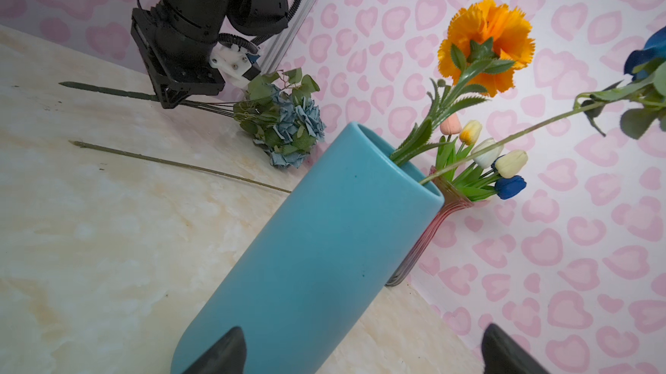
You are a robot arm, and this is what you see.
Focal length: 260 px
> how far ahead along the gripper direction is the orange bloom seen at (487,20)
(Unit: millimeters) Roughly is fine.
Approximately 193 mm.
> Q: lateral offset of the vase seen at (312,270) from the end effector's fingertips. (Unit: millimeters) Roughly is fine.
About 25 mm left, I think.
> Does the orange bloom seen at (487,20) appear on the left or right relative to the tool tip?
Right.
> Should the arm shift up or down, in the image from its camera, to be aimed at the orange bloom seen at (487,20)?
Nudge it up.
> What's the approach-axis offset to the vase seen at (312,270) from the fingertips? (Unit: millimeters) Roughly is fine.
42 mm ahead.
